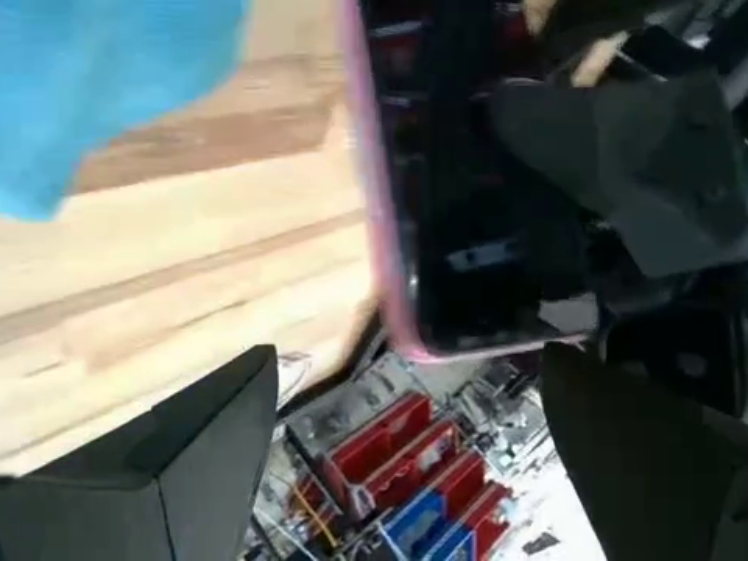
Q1. am i left of the microfiber cloth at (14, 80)
(yes/no)
A1. no

Q2. By how much should the gripper move forward to bring its tips level with the microfiber cloth?
A2. 8.0 cm

Q3. Looking through the gripper camera, what's the vertical distance between the gripper's aim line and the microfiber cloth?
A3. up: 6.0 cm

